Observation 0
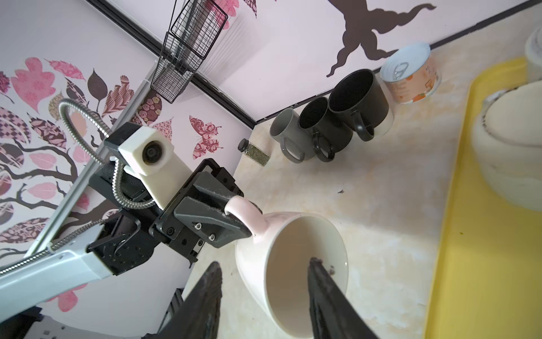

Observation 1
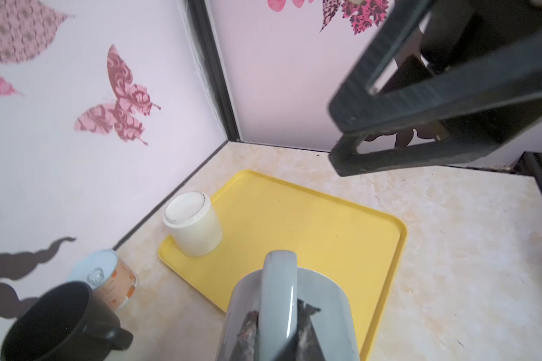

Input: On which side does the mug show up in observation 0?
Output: right
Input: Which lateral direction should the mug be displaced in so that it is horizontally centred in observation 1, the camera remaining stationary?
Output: right
